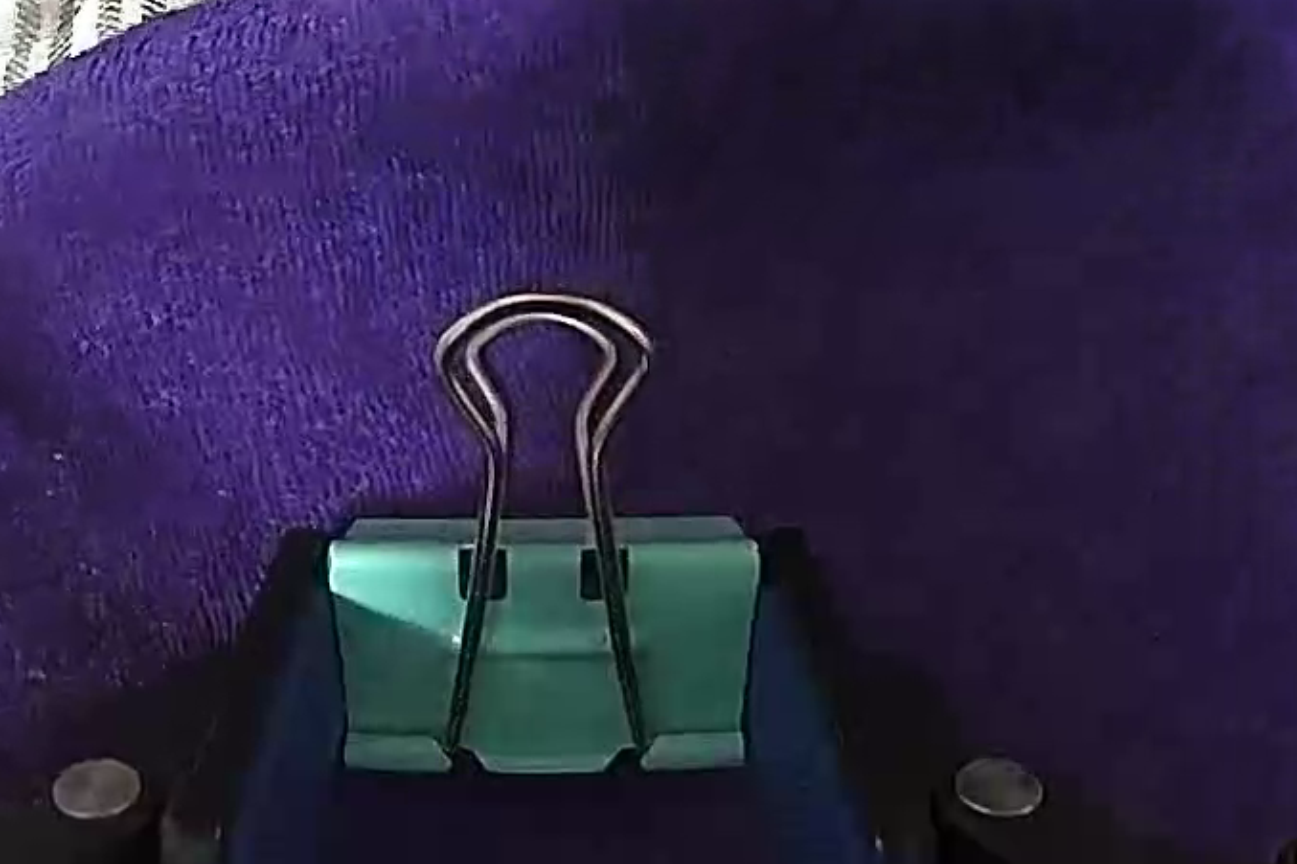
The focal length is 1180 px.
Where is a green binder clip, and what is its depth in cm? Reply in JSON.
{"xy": [502, 642], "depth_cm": 11.0}
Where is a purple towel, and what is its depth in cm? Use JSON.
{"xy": [1056, 244], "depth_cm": 14.8}
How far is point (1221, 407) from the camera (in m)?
0.137
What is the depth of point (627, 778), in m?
0.116
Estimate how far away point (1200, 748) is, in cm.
11.5
